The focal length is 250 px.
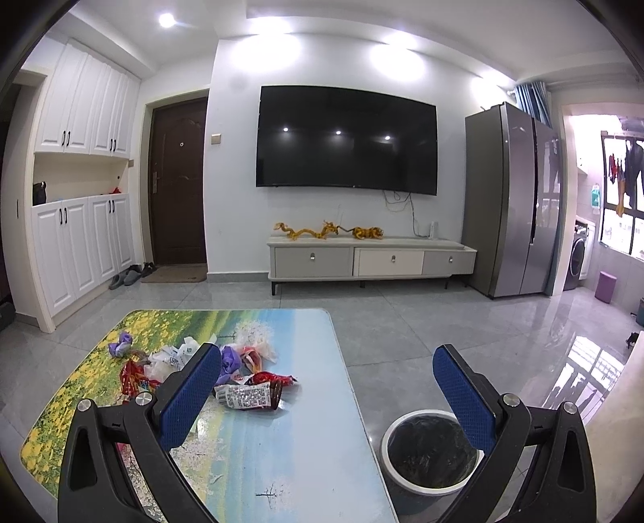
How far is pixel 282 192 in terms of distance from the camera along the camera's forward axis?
1.924m

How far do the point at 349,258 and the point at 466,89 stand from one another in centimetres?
225.0

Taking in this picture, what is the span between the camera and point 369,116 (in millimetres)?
1737

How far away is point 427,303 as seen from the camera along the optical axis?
5.846 feet

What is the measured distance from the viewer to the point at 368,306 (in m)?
1.739

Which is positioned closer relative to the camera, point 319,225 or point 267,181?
point 267,181

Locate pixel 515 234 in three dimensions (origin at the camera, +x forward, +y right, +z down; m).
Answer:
(1.637, 1.590, -0.338)

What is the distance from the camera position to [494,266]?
70.43 inches

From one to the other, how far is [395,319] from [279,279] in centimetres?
89.1

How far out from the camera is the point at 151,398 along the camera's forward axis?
0.215 feet

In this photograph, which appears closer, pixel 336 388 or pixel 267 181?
pixel 336 388

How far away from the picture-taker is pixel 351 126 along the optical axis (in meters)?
1.751

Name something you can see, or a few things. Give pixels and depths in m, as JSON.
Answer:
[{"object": "black liner", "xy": [427, 455], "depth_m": 0.514}, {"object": "silver-and-red wrapper", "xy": [252, 394], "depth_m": 0.312}, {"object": "wall TV", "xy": [346, 139], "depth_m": 1.785}, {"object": "fridge", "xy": [511, 201], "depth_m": 1.545}, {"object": "TV console", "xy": [370, 258], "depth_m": 1.889}]

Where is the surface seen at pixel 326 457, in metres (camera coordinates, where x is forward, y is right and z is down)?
(0.246, -0.001, 0.226)

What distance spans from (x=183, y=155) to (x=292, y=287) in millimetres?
1974

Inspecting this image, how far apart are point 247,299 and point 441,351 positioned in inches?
71.52

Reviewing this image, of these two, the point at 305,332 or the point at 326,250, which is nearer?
the point at 305,332

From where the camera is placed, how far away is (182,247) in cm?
253.2
